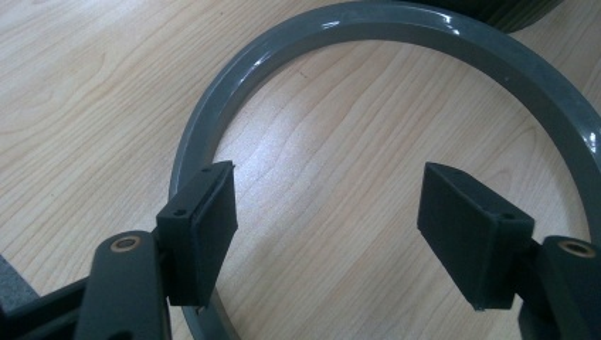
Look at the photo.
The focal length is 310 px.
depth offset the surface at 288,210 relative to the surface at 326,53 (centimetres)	-3.3
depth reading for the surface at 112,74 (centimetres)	18.7
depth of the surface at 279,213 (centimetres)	17.0
